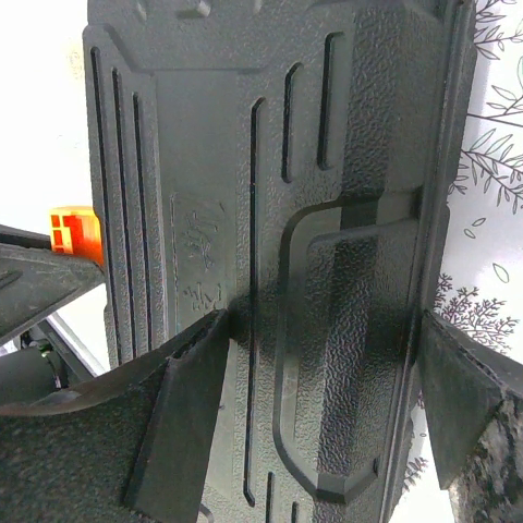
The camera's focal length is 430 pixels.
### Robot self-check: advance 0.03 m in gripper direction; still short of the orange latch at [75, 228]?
yes

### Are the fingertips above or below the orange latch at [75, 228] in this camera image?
below

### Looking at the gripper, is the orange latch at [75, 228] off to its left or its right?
left

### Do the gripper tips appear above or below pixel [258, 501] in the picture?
above

